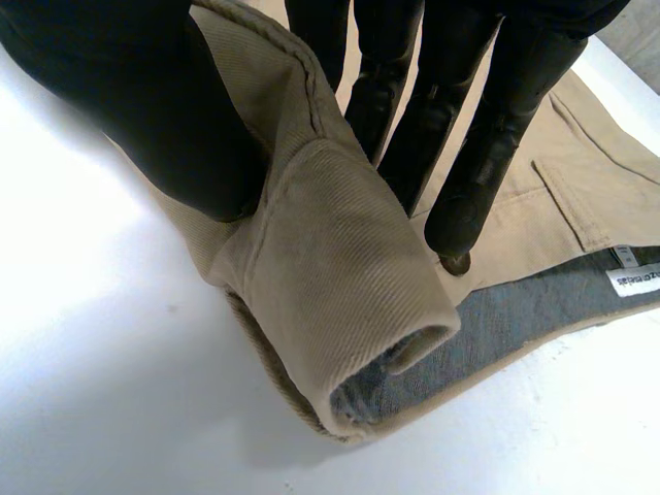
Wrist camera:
What's the camera depth reading for the surface at column 165, row 245?
A. 21.5cm B. 14.4cm
B. 14.4cm
Answer this for the image: the surface at column 40, row 317 closer to the camera than the surface at column 644, row 456?
A. Yes B. No
A. Yes
For the log: distance between the surface at column 636, row 414 and the surface at column 56, row 201?
A. 40.9cm B. 63.9cm C. 99.9cm D. 26.2cm
D. 26.2cm
Need the farther of the surface at column 138, row 472 and the surface at column 56, row 201 from the camera.
A. the surface at column 56, row 201 B. the surface at column 138, row 472
A. the surface at column 56, row 201
